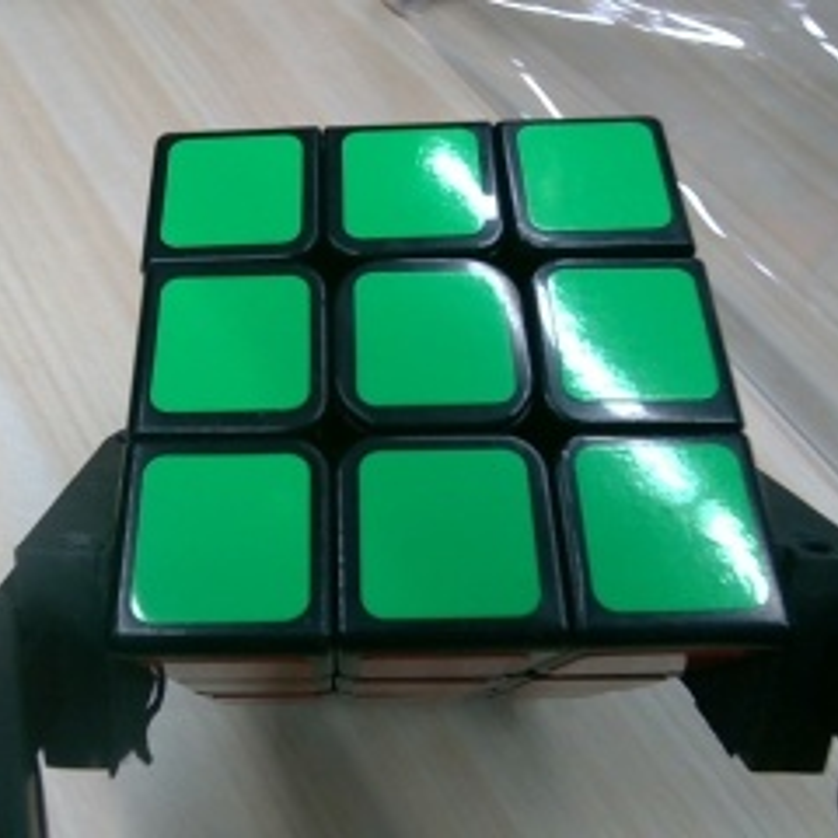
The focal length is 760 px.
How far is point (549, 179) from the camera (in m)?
0.069
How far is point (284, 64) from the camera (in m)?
0.192
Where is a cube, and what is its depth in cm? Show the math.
Pixel: (434, 347)
Endpoints: (339, 345), (524, 340)
Size in the image = sqrt((524 - 339)^2 + (345 - 340)^2) = 185 px
Physical size: about 1.5 cm
Depth = focal length * physical size / size in the image = 760 * 1.5 / 185 = 6.2 cm
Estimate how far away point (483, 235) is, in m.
0.068
